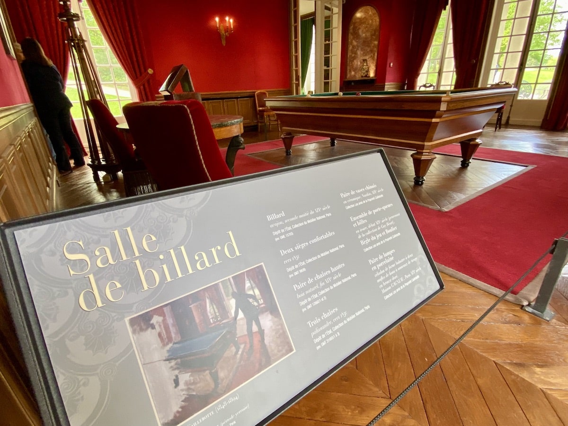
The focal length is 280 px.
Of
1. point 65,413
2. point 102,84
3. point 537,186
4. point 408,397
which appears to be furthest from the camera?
point 102,84

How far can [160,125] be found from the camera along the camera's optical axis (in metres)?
1.18

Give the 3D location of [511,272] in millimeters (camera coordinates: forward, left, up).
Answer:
(1560, -1262, -330)

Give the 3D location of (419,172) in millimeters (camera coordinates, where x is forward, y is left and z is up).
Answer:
(2910, -1404, 424)

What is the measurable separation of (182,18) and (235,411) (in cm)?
701

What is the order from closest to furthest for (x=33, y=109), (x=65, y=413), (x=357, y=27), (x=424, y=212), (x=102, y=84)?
(x=65, y=413) → (x=424, y=212) → (x=33, y=109) → (x=102, y=84) → (x=357, y=27)

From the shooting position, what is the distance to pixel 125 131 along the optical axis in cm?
213

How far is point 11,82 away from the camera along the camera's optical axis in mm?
2467

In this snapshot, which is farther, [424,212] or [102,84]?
[102,84]

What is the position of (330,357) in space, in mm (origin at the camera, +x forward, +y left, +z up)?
(630, -105, -323)

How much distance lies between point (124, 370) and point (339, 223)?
53cm

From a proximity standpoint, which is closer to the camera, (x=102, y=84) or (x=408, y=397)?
(x=408, y=397)

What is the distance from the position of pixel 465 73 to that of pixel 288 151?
5324 millimetres

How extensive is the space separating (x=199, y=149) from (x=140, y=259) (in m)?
0.79

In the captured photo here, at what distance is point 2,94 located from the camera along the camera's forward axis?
1.96 m

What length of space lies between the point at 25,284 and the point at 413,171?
3.80m

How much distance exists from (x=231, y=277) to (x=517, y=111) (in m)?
8.47

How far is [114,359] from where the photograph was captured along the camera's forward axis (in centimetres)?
45

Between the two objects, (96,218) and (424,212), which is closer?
(96,218)

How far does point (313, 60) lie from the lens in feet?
35.1

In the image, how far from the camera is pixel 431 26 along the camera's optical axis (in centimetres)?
695

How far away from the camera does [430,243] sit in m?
1.90

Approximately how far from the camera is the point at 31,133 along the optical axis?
8.29 ft
